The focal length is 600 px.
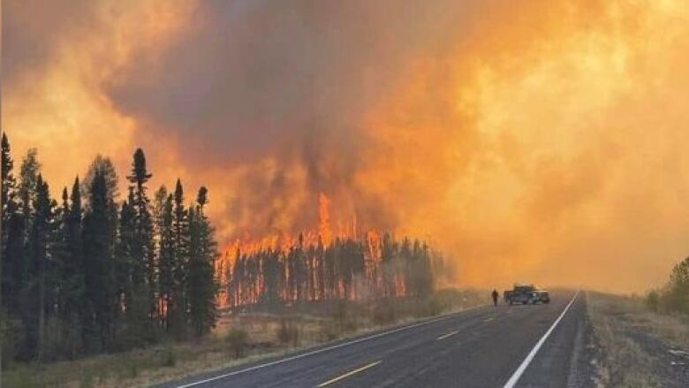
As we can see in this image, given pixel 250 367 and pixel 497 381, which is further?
pixel 250 367

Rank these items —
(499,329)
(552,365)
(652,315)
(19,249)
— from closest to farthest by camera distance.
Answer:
(552,365)
(499,329)
(652,315)
(19,249)

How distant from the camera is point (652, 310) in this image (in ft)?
167

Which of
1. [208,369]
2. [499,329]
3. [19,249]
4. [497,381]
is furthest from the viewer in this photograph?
[19,249]

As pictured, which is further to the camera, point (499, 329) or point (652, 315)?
point (652, 315)

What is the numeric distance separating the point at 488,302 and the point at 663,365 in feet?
193

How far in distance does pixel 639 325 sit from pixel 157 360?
28.1 m

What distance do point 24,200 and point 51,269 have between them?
787 centimetres

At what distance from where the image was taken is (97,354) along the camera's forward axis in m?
51.6

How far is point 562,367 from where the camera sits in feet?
54.3

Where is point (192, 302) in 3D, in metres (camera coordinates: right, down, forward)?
(-16.44, 11.72, 65.25)

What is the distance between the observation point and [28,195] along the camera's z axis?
58469 mm

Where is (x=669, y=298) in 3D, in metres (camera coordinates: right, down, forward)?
(25.26, 8.11, 47.06)

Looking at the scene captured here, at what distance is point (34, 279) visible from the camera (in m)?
53.7

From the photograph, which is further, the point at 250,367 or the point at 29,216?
the point at 29,216

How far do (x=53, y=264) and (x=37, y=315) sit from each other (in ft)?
15.9

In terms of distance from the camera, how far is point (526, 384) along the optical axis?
1346cm

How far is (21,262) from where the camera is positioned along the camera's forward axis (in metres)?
54.9

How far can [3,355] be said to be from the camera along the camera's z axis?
41906 millimetres

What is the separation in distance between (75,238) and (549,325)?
43160 millimetres

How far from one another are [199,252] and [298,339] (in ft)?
119

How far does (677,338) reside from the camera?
90.2 ft

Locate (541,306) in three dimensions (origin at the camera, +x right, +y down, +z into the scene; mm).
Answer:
(19123, 10866, 58594)
